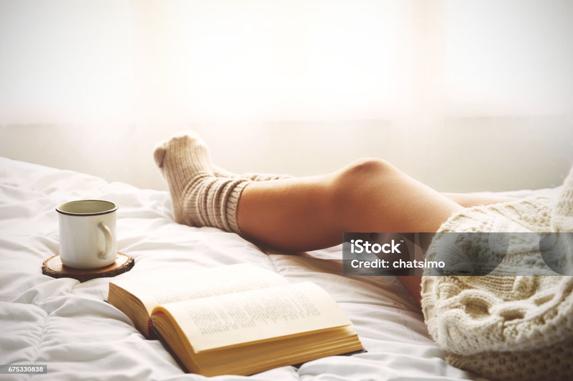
Input: Would a 4.3 centimeters slot accommodate the white ceramic mug widthwise? True or false?
Output: False.
Input: Depth estimate for the cream knit sock at pixel [198, 184], please. Give it in centimetres. Round it. Digits only.
Output: 136
Input: How long is it, the wooden coaster in centimetres? Round it. Digits only.
Output: 12
